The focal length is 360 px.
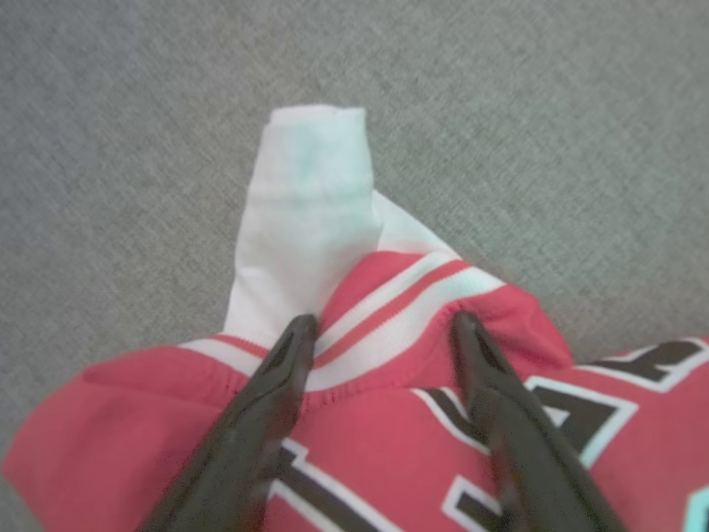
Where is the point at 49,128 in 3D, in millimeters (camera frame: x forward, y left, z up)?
(113, 90, 41)

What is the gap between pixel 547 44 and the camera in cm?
11.0

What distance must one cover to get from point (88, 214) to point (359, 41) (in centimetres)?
9.3

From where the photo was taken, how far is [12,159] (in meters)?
0.11

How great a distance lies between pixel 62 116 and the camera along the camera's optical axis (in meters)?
0.11

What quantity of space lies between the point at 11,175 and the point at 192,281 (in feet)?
0.21

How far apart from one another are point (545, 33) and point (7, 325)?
18.5 centimetres

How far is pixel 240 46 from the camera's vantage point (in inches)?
4.38

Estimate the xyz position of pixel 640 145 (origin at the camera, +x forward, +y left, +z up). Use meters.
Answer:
(0.106, -0.087, 0.037)

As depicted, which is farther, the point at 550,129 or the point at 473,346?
the point at 550,129

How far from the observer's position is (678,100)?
0.11m

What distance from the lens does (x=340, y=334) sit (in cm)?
9.5

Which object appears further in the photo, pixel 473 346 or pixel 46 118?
pixel 46 118

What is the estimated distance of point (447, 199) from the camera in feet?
0.35

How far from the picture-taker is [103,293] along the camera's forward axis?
109mm

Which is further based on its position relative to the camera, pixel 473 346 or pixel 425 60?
pixel 425 60

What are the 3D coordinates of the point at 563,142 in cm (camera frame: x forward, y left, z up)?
(10.6, -6.2, 3.7)

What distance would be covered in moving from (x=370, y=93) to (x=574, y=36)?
0.07 meters

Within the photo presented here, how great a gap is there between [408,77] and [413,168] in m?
0.03

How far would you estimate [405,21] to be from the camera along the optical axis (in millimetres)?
111

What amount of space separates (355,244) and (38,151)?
99 millimetres
